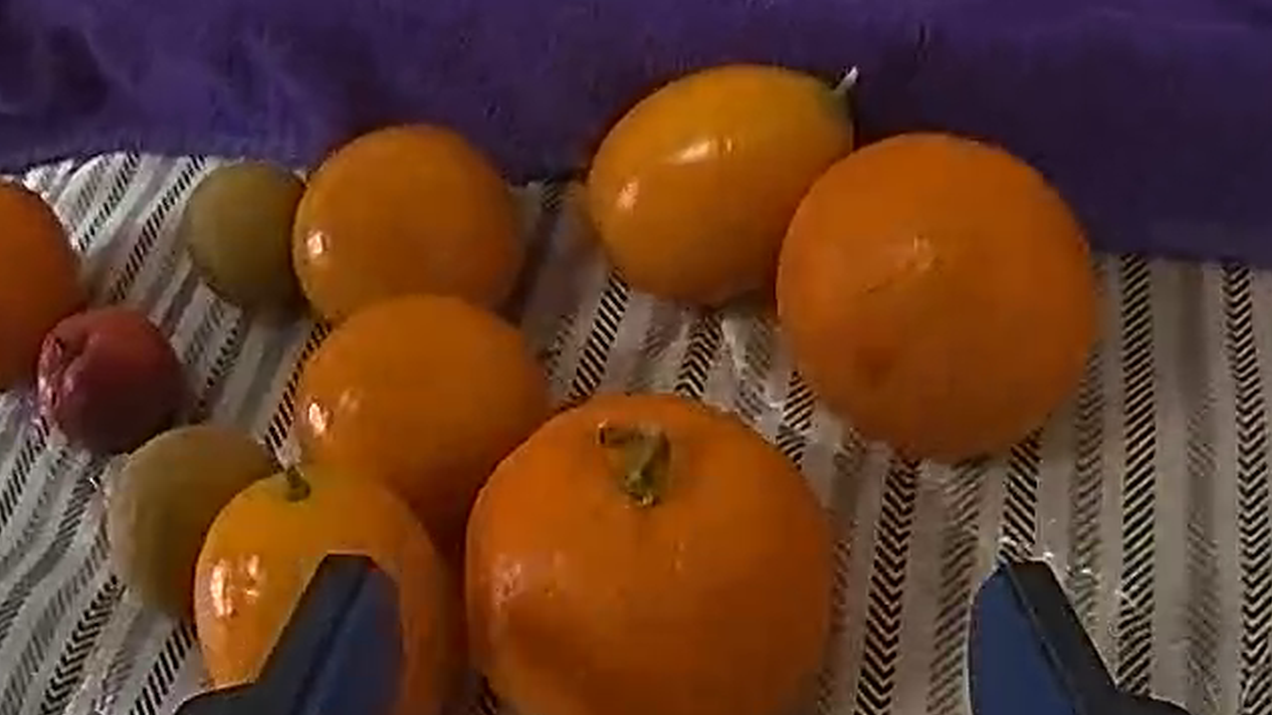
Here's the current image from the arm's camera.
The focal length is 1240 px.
Between the large orange @ (931, 266) and the image centre, which has the larger pixel x-coordinate, the object or the centre? Answer in JSON. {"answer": "the object"}
Using clock directions with 12 straight ahead, is the large orange @ (931, 266) nearer 9 o'clock or 3 o'clock for someone in front of the camera facing it? Answer in JSON. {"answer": "9 o'clock"}
